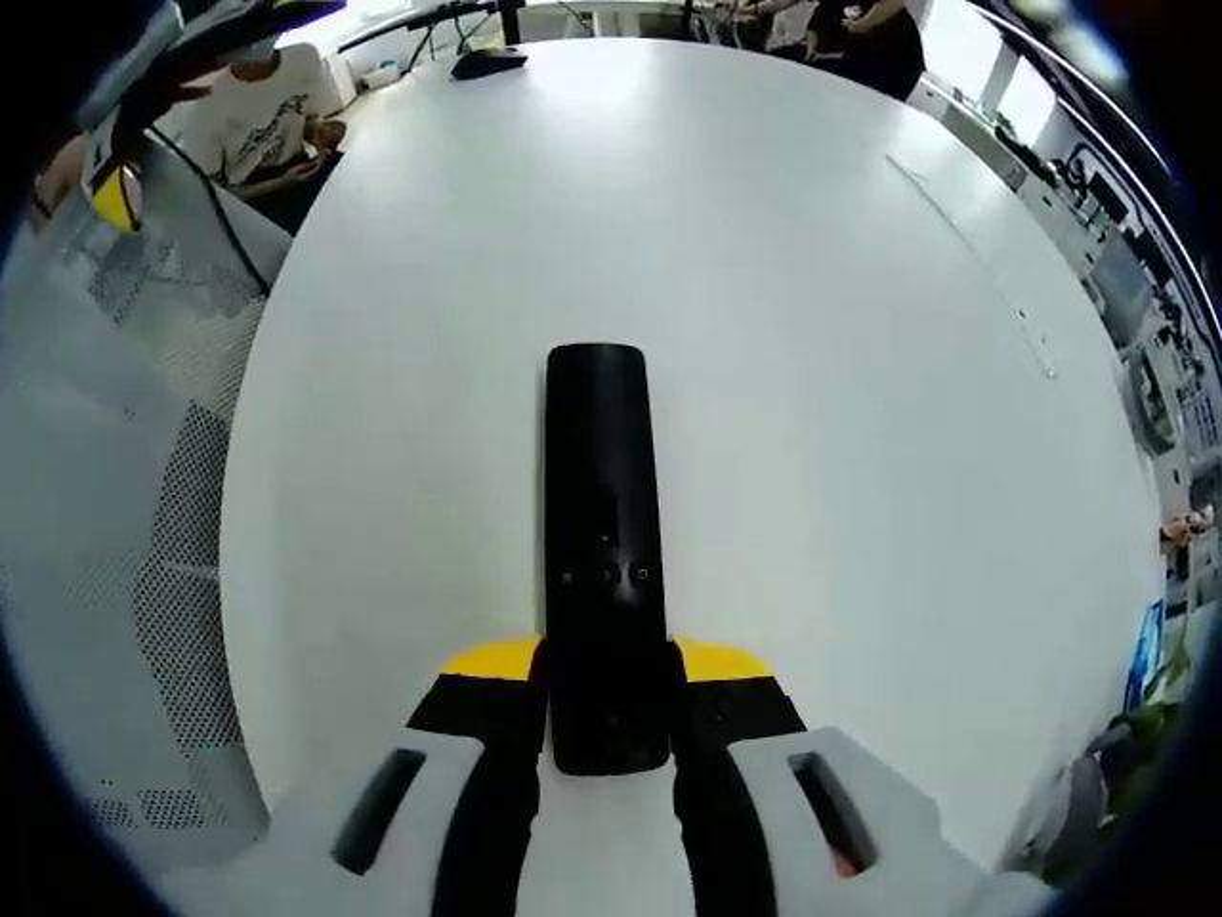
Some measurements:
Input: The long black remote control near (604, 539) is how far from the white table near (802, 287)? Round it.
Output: It comes to 0.17m.
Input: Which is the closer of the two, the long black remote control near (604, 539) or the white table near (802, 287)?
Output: The long black remote control is closer.
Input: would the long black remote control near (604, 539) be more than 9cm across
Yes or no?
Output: no
